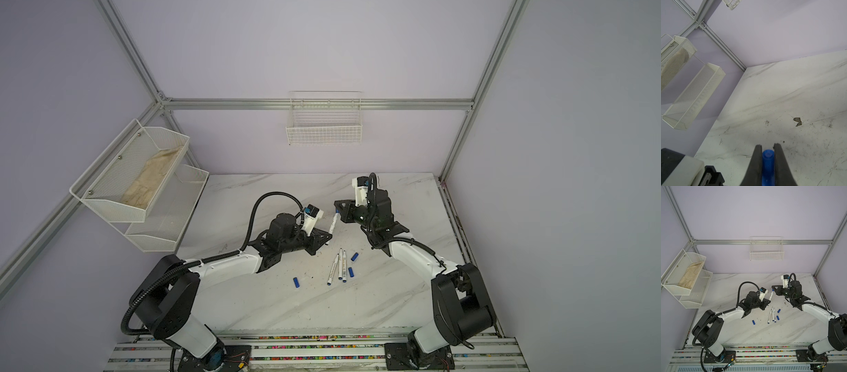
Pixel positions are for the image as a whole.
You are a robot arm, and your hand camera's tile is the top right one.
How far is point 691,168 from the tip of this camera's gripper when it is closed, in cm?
7.5

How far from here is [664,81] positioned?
477 mm

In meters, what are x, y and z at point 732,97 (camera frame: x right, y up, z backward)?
(-0.131, -0.026, -0.702)

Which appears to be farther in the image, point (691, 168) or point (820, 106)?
point (820, 106)

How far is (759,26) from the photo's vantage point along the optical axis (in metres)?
0.448

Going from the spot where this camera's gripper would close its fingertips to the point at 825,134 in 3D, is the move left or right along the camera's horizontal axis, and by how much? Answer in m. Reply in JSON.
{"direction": "right", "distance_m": 0.169}

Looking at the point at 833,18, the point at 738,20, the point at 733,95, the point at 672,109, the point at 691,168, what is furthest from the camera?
the point at 733,95

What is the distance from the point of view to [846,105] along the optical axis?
24.0 centimetres

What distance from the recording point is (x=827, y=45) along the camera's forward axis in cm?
34.3

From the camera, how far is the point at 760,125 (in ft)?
1.353

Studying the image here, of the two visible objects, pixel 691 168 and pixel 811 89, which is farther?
pixel 811 89

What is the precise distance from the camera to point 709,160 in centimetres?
52.2

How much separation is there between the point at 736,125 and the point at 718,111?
0.279 meters

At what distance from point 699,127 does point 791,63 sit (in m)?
0.641

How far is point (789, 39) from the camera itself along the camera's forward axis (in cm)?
41.5

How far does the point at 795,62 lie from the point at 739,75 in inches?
18.62

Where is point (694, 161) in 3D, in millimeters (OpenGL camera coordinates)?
(-59, -65, -116)

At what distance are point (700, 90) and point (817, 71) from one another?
603 millimetres

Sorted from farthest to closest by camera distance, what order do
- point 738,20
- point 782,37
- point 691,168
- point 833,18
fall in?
point 738,20 > point 782,37 > point 833,18 > point 691,168

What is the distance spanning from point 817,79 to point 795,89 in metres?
0.081

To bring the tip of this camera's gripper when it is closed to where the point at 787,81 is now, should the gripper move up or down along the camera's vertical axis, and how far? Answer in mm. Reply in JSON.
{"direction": "up", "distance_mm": 93}

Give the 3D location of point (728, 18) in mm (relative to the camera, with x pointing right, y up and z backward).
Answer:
(-118, 338, -514)

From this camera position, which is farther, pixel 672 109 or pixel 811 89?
pixel 672 109

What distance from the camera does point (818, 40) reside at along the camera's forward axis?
349 mm

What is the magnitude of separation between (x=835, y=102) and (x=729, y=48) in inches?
26.85

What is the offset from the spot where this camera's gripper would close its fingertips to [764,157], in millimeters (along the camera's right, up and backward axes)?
(-3, 3, 16)

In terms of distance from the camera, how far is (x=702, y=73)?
0.648 meters
